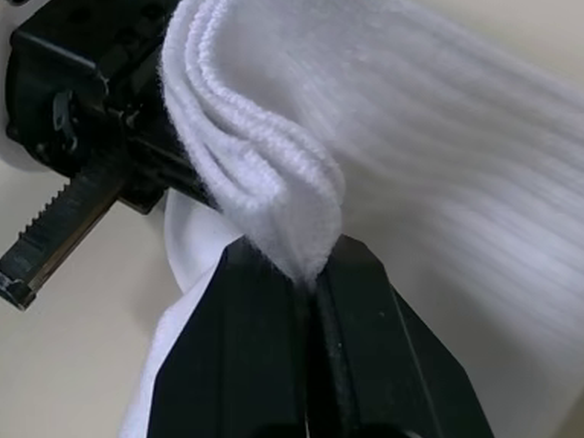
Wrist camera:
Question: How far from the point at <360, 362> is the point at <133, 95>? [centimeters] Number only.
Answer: 9.3

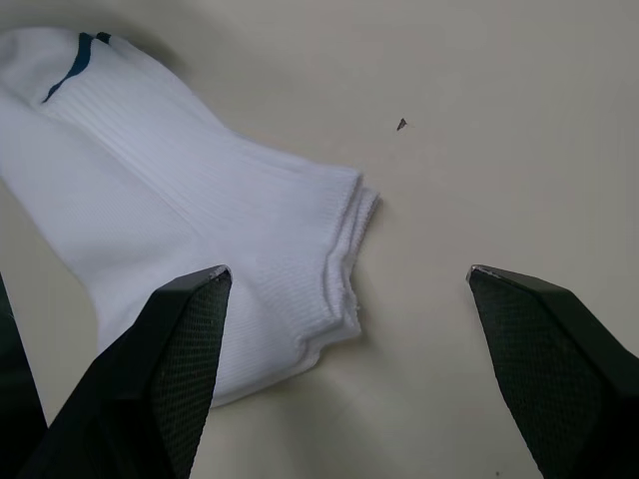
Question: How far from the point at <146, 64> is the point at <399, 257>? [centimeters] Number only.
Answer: 16.3

